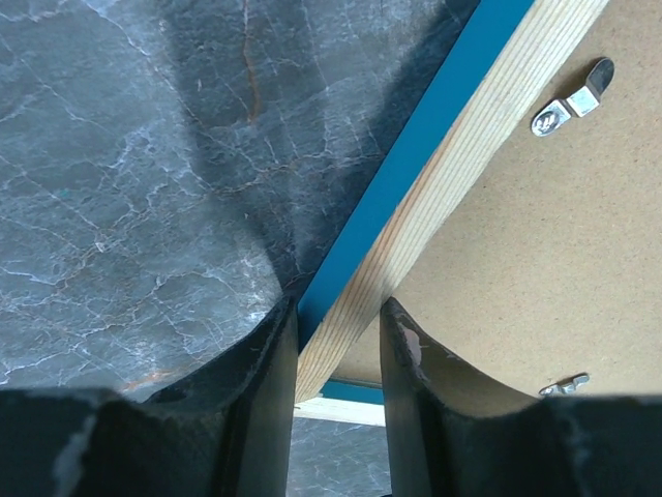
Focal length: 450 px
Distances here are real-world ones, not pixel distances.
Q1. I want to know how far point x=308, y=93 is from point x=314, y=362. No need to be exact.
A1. Just about 8 centimetres.

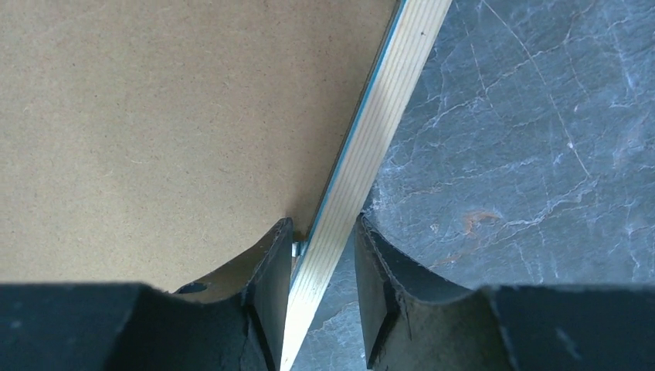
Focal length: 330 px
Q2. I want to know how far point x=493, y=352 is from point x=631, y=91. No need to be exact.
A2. Just about 18 centimetres.

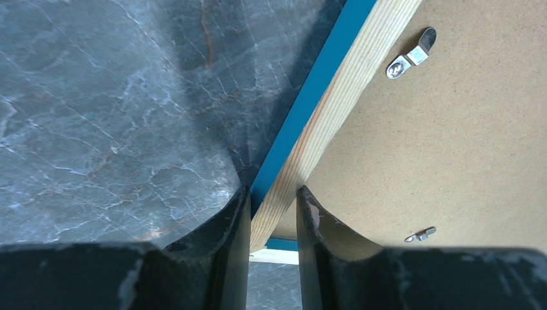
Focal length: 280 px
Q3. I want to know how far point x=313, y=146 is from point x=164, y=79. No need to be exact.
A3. Just about 7 centimetres.

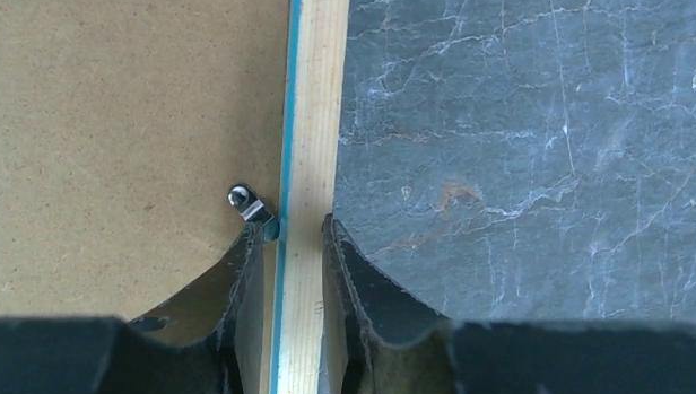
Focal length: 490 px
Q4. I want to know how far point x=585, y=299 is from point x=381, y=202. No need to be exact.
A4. Just about 12 centimetres.

